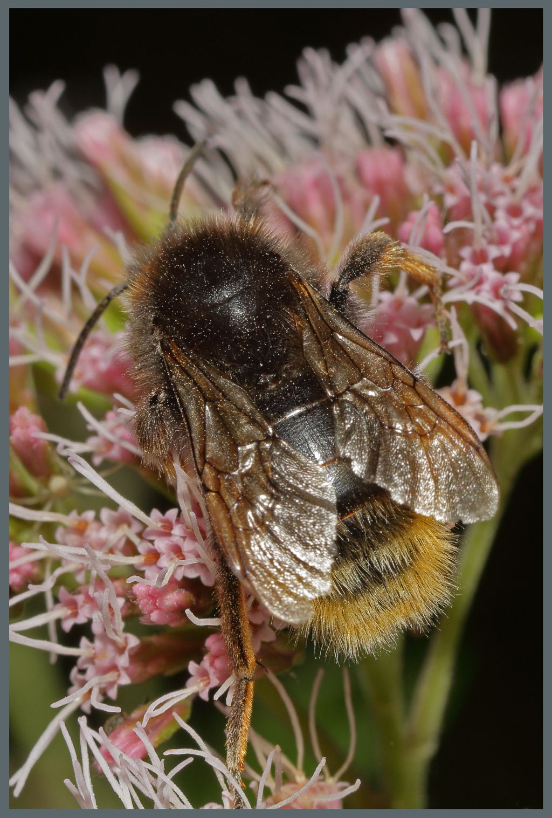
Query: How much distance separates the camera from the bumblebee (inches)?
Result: Approximately 1.7 in.
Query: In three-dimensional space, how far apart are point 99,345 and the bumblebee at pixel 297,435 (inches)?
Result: Approximately 0.6 in.
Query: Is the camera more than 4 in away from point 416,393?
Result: No.
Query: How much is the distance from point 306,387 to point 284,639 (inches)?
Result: Approximately 0.4 in.
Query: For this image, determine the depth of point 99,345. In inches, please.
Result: Approximately 2.2 in.
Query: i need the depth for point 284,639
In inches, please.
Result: Approximately 1.9 in.
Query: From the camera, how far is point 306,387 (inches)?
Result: Approximately 1.7 in.
